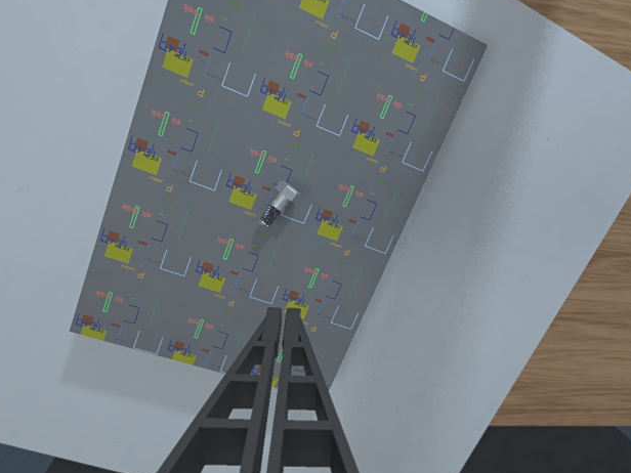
What distance is the book at (249, 128) from the camera at, in centimetres? Leave out the unit. -> 22.2
What distance is the bolt at (280, 203) from the camera at, in centimetres? Leave out the unit. -> 22.5
What distance is the point at (507, 146) from the camera at, in centimetres? Leave out the unit. -> 26.6
What distance is the point at (417, 97) from the camera at, in centimetres? Leave out the unit. -> 22.8
What distance is the point at (587, 135) from the camera at, in centimetres? Leave out the unit. -> 27.0
What distance is the point at (427, 400) from the camera at, in centimetres? Leave out the unit. -> 31.2
I want to know how far the point at (426, 189) is from the camera. Report lengths in centimetres. Leave out the unit. -> 26.7
